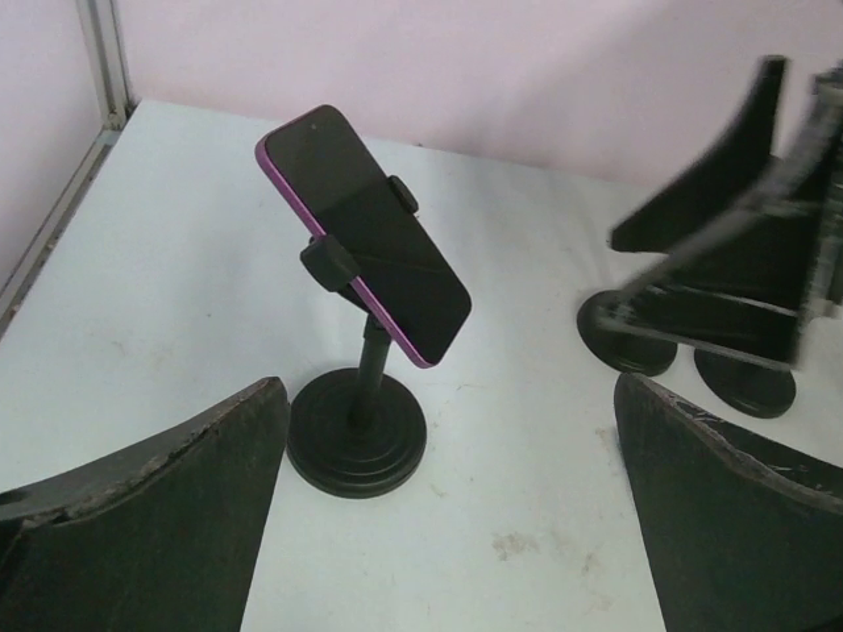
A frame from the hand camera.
end effector to the phone stand near (356, 418) axial: 136mm
the phone stand near (356, 418) left/right from fingers: 74mm left
